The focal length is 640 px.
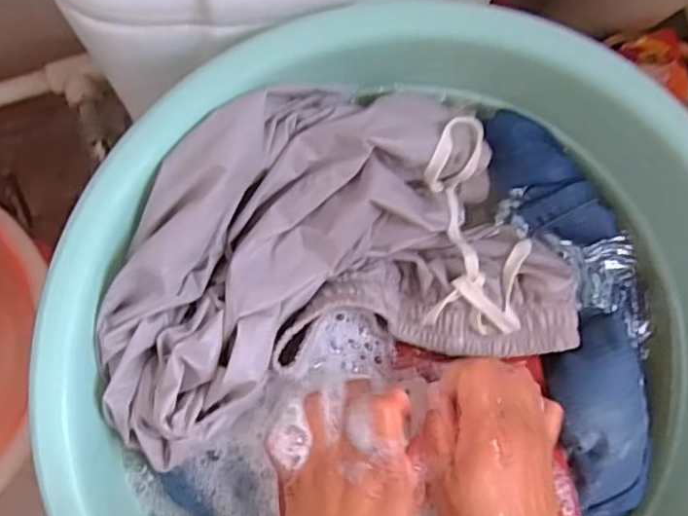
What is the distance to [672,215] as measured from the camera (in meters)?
0.44

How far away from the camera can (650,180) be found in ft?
1.44

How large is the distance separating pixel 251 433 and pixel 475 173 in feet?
0.79

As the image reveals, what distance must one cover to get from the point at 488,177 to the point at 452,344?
0.12 meters

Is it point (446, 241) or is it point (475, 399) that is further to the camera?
point (446, 241)

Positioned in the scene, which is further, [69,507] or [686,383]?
[686,383]

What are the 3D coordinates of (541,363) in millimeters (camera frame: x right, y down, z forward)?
(143, 77, 466)

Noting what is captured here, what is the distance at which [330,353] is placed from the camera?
0.45 m

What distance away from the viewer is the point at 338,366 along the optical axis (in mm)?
450

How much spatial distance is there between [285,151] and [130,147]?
97mm

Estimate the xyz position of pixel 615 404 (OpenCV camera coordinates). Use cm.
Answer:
(18.3, 9.9, 43.4)

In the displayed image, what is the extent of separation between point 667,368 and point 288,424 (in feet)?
0.96

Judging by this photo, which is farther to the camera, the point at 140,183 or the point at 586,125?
the point at 586,125

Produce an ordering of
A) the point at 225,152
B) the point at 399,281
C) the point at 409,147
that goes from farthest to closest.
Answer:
the point at 399,281 → the point at 409,147 → the point at 225,152

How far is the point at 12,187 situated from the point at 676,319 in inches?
35.08

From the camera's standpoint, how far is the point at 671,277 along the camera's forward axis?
470 mm

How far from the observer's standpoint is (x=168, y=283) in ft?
1.28

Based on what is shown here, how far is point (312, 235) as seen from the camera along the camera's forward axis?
42.0 centimetres

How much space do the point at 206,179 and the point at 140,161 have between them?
0.161 feet

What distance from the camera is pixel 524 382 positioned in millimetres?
414

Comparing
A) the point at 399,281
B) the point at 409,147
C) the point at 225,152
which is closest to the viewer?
the point at 225,152

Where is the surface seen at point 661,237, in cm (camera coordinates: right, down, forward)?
(22.7, -1.5, 46.2)

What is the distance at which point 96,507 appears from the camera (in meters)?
0.40
